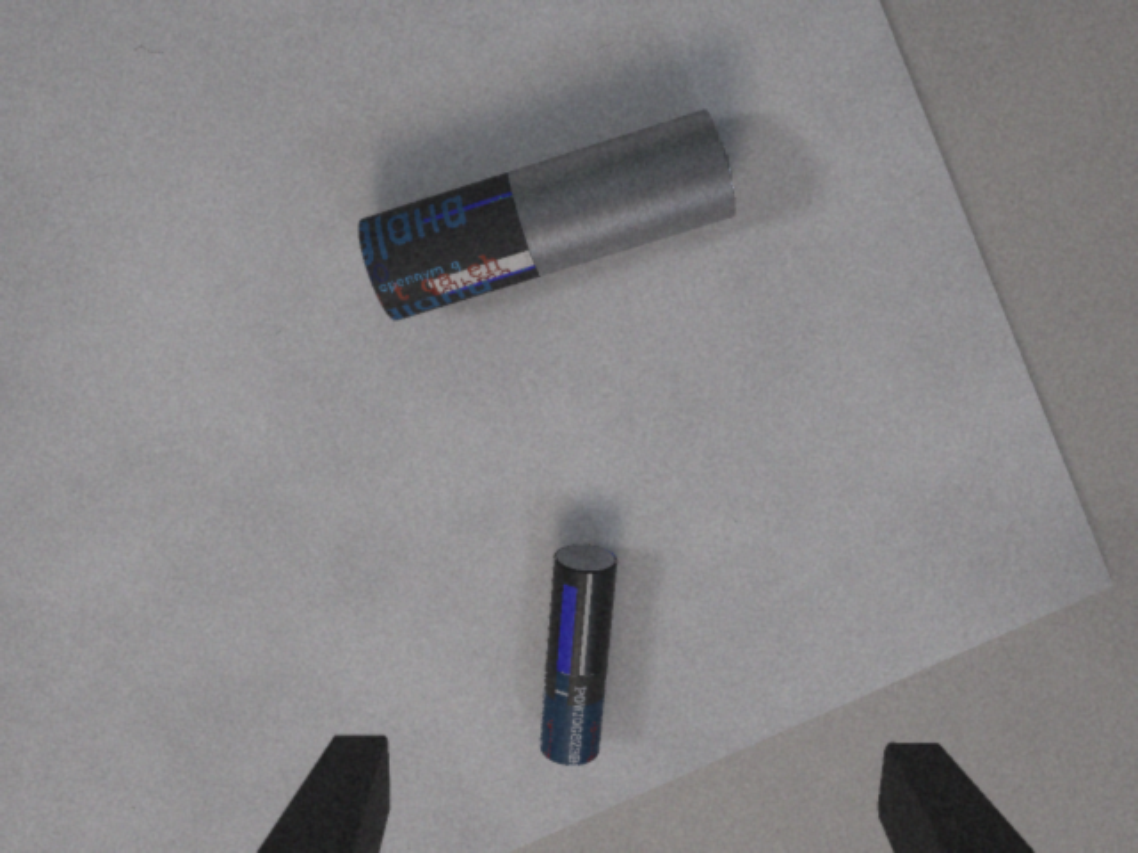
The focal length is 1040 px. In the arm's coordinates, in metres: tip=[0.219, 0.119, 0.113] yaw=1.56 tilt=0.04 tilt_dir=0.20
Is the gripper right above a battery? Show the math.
Battery: pixel (577, 653)
Spot straight below the gripper: (602, 469)
Gap right in the picture ~ -0.006 m
Gap up in the picture ~ -0.038 m
Picture right, in the arm's axes = (cos(yaw), sin(yaw)) = (cos(1.56), sin(1.56)) = (0.011, 1.000)
Picture up, in the arm's axes = (-sin(yaw), cos(yaw)) = (-1.000, 0.011)
Move = gap right * picture right + gap up * picture up = -0.006 * (0.011, 1.000) + (-0.038) * (-1.000, 0.011) = (0.038, -0.006) m
New position = tip + move = (0.219, 0.119) + (0.038, -0.006) = (0.257, 0.113) m
Length of the move = sqrt(0.038**2 + (-0.006)**2) = 0.038 m
Lined up (within 0.02 m)? 0.038 >= 0.02, so no
